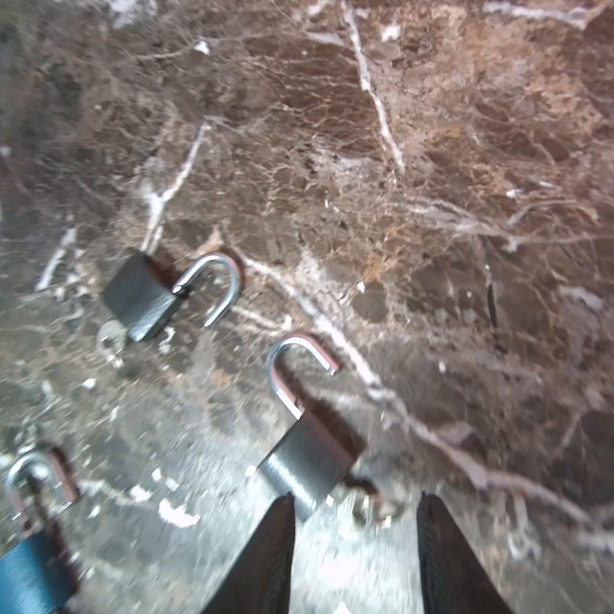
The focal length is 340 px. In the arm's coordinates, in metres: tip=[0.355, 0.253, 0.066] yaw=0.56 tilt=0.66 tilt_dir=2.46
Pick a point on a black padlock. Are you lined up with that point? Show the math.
Black padlock: at (307, 463)
Going straight down, the gripper lands at: (379, 468)
Offset right in the picture ≈ -0.026 m
Offset up in the picture ≈ 0.003 m
Picture right, in the arm's axes = (cos(yaw), sin(yaw)) = (cos(0.56), sin(0.56)) = (0.847, 0.531)
Picture up, in the arm's axes = (-sin(yaw), cos(yaw)) = (-0.531, 0.847)
Move = offset right × picture right + offset up × picture up = -0.026 × (0.847, 0.531) + 0.003 × (-0.531, 0.847) = (-0.024, -0.011) m
Goal = tip + move = (0.355, 0.253) + (-0.024, -0.011) = (0.331, 0.242) m
Length of the move = √((-0.024)² + (-0.011)²) = 0.026 m
Lined up (within 0.02 m)? 0.026 ≥ 0.02, so no
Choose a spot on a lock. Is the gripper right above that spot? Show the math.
Lock: at (24, 585)
Going straight down, the gripper lands at: (379, 468)
Offset right in the picture ≈ -0.168 m
Offset up in the picture ≈ -0.054 m
Picture right, in the arm's axes = (cos(yaw), sin(yaw)) = (cos(0.56), sin(0.56)) = (0.847, 0.531)
Picture up, in the arm's axes = (-sin(yaw), cos(yaw)) = (-0.531, 0.847)
Move = offset right × picture right + offset up × picture up = -0.168 × (0.847, 0.531) + (-0.054) × (-0.531, 0.847) = (-0.114, -0.135) m
Goal = tip + move = (0.355, 0.253) + (-0.114, -0.135) = (0.241, 0.118) m
Length of the move = √((-0.114)² + (-0.135)²) = 0.177 m
Lined up (within 0.02 m)? 0.177 ≥ 0.02, so no
